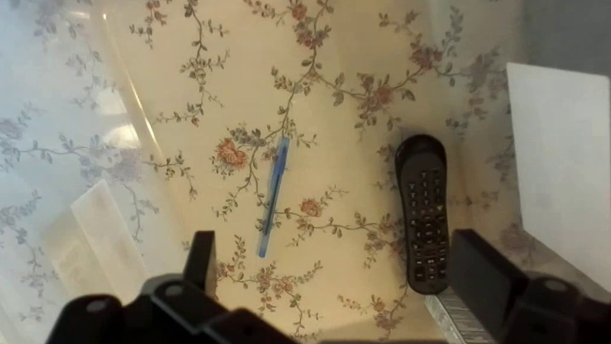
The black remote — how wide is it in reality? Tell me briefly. 46 mm, roughly.
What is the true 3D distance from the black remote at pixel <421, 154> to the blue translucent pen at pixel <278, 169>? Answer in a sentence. That's roughly 151 mm.
